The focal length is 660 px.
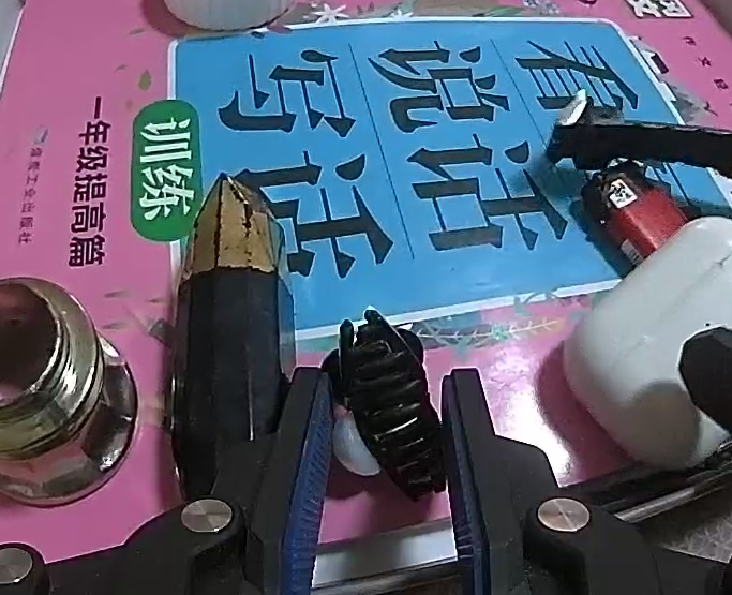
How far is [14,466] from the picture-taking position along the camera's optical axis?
0.374 ft

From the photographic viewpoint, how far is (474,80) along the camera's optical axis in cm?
20.2

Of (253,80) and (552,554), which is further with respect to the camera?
(253,80)

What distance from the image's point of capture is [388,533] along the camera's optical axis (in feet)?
0.426

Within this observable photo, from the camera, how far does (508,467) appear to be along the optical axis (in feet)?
0.300

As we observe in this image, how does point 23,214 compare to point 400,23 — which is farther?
point 400,23

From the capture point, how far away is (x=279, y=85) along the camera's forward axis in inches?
7.61

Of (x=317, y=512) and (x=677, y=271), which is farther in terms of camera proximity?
(x=677, y=271)

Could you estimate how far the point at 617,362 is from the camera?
0.133 meters

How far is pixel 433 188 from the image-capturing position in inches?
6.98

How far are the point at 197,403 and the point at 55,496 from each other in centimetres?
3.9

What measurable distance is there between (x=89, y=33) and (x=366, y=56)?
0.315 ft

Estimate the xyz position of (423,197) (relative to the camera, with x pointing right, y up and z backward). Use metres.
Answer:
(0.015, 0.026, -0.175)

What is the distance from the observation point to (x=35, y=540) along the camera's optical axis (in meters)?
0.120

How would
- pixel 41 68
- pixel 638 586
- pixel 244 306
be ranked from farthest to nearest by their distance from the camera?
1. pixel 41 68
2. pixel 244 306
3. pixel 638 586

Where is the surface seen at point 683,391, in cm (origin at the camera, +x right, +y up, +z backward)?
(6.6, -2.1, -12.7)

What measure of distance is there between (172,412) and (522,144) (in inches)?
4.90

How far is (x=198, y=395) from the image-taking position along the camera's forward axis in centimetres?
12.3

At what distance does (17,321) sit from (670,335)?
0.131 metres

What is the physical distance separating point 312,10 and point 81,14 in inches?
3.28

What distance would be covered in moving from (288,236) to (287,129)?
38mm

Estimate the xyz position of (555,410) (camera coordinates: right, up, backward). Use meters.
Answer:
(0.043, -0.027, -0.148)

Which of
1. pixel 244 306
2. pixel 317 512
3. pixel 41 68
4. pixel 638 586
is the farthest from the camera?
pixel 41 68
